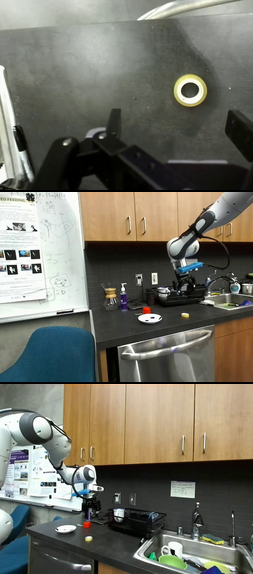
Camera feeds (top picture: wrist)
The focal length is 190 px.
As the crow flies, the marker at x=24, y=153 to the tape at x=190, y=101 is 31.7 cm.
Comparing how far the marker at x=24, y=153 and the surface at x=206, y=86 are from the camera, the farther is the marker at x=24, y=153.
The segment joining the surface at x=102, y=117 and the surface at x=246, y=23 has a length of 25.3 cm.
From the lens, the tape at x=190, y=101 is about 27.6 cm away.
